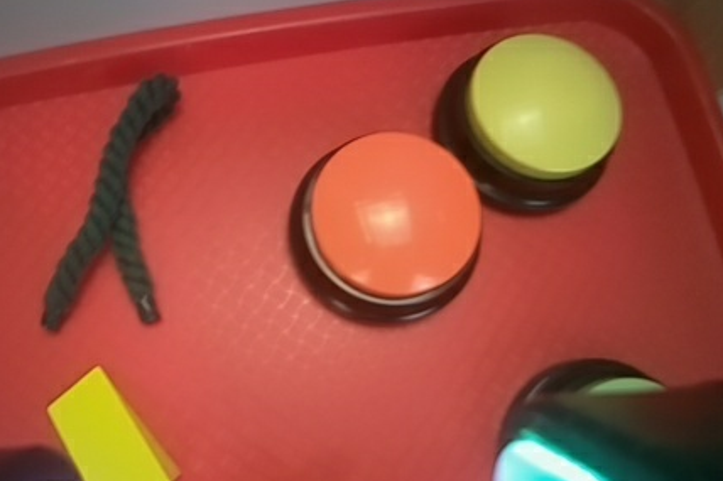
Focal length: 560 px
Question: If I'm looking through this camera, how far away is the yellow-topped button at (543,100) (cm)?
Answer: That's 24.2 cm.

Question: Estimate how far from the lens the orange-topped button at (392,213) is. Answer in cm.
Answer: I'd estimate 22.8 cm.

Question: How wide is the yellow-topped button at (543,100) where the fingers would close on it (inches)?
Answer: I'd put it at 2.8 in.

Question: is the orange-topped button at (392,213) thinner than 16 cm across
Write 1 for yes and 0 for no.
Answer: 1

